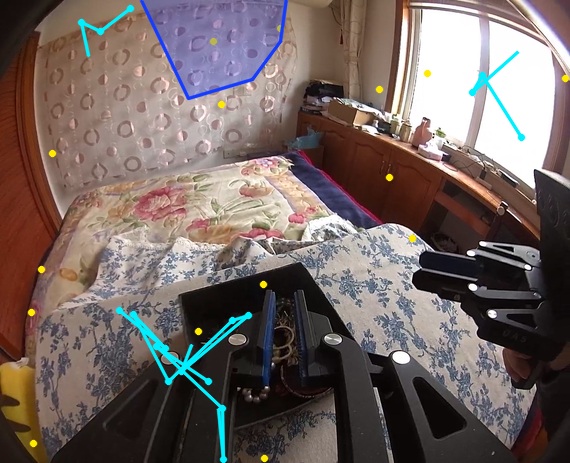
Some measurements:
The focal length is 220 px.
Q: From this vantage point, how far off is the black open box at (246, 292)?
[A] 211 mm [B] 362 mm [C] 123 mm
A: [A]
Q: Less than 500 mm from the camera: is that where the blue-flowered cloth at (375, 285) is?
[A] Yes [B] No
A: [A]
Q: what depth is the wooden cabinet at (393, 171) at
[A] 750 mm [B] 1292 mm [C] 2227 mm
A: [B]
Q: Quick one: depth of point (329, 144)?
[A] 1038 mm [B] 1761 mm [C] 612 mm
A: [B]
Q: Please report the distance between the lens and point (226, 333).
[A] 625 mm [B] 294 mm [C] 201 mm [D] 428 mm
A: [C]
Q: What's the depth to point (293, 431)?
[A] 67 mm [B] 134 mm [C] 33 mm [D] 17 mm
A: [B]
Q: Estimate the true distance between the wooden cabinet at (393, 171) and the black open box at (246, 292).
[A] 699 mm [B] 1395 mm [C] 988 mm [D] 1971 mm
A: [B]
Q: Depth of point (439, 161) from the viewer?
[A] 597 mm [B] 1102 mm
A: [B]
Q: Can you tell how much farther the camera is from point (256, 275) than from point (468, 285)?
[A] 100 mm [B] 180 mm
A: [A]
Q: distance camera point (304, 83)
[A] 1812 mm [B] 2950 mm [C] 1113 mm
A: [A]
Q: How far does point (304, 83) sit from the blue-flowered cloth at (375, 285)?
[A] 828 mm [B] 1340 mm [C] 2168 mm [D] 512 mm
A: [C]
